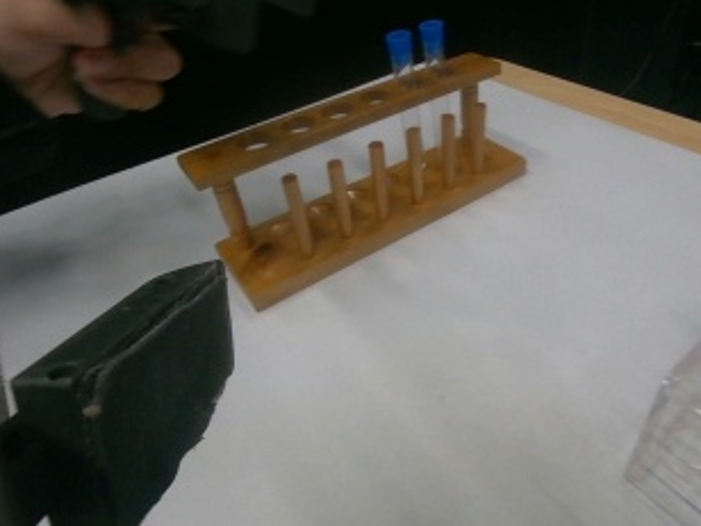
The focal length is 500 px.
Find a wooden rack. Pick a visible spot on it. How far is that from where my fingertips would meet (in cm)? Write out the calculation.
Where the fingertips would meet: pixel (457, 281), depth ≈ 11.2 cm
Wooden rack: pixel (283, 253), depth ≈ 33.1 cm
Ahead = object depth - fingertip depth = 33.1 - 11.2 = 21.9 cm
Right of the fingertips ≈ -9.9 cm
Down from the fingertips ≈ -0.5 cm
Total distance = sqrt(ahead^2 + right^2 + down^2) = sqrt(21.9^2 + (-9.9)^2 + (-0.5)^2) = 24.0 cm
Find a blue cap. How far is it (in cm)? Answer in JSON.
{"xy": [399, 37], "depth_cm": 32.9}
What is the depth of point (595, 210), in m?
0.367
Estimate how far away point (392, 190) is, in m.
0.379
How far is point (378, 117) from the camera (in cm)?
33.3
